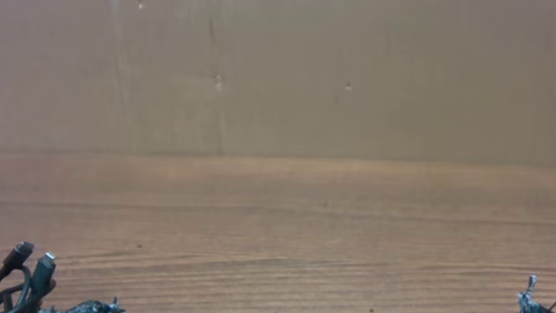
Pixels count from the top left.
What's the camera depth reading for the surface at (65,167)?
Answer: Close to 637 mm.
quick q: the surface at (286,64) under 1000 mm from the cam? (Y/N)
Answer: Y.
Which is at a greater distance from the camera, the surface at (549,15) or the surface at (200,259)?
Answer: The surface at (549,15) is further.
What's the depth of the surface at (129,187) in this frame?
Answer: Approximately 567 mm.
